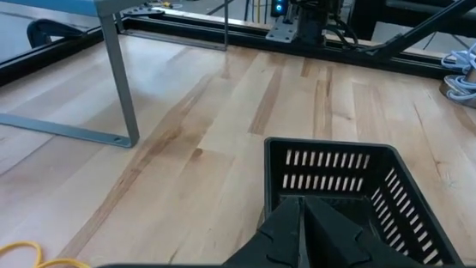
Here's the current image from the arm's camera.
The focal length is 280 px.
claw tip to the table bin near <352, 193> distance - 0.15 meters
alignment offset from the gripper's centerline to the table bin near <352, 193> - right by 0.06 meters / down by 0.06 meters
